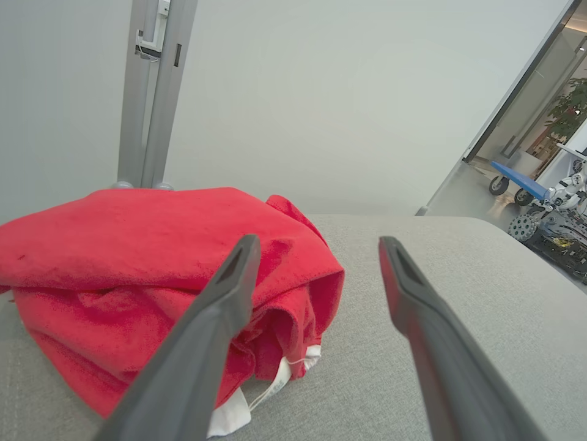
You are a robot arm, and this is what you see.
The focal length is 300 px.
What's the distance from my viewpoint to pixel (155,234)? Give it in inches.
7.0 inches.
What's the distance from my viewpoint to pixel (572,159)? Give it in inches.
80.9 inches.
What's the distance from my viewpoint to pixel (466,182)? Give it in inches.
92.0 inches.
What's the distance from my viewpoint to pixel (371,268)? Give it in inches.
14.3 inches.
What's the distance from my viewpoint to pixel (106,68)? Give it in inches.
16.8 inches.
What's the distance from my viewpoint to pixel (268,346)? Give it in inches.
6.2 inches.
